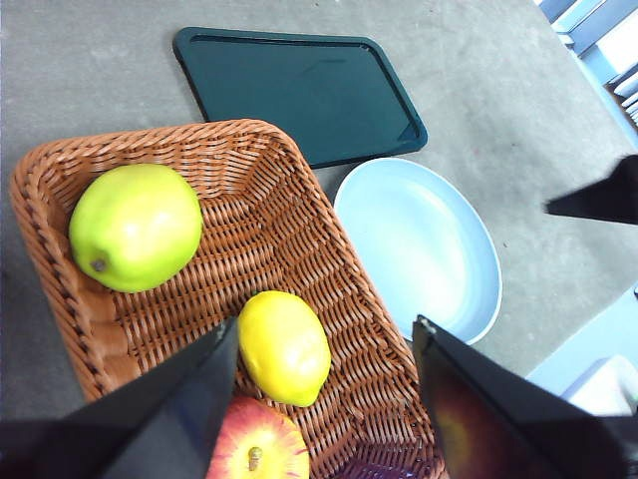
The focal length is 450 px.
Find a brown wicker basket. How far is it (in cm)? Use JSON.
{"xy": [273, 234], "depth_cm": 37.3}
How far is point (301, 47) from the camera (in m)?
0.515
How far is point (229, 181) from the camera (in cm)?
37.5
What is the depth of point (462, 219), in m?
0.513
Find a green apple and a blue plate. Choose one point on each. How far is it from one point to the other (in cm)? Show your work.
Green apple: pixel (136, 220), depth ~ 25.5 cm
Blue plate: pixel (424, 246), depth ~ 47.5 cm
Offset in the image plane ~ 21.0 cm
Depth offset = 47.5 - 25.5 = 22.0 cm
Distance = sqrt(offset in the image plane**2 + depth offset**2) = sqrt(21.0**2 + 22.0**2) = 30.4 cm
